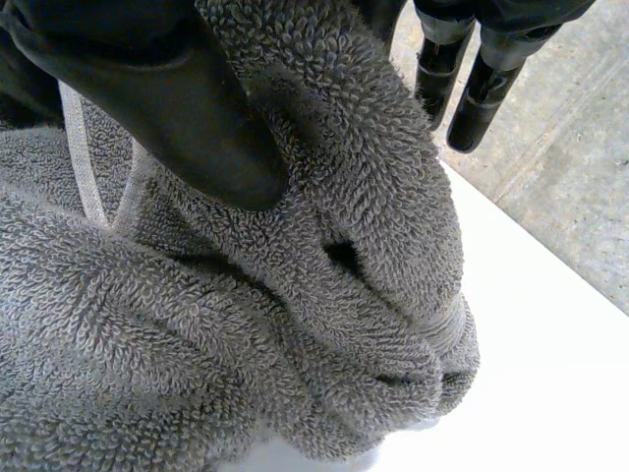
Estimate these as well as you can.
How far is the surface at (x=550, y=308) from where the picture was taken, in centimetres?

It's roughly 44.7cm from the lens.

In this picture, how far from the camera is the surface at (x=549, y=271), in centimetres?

About 52.0cm.

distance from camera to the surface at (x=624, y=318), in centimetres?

Somewhere near 50.6cm.

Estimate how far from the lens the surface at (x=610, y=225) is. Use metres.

It's about 0.531m away.

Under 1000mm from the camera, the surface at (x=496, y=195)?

Yes.

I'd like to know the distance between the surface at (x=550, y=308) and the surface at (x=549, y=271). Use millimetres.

Straight line: 93mm.

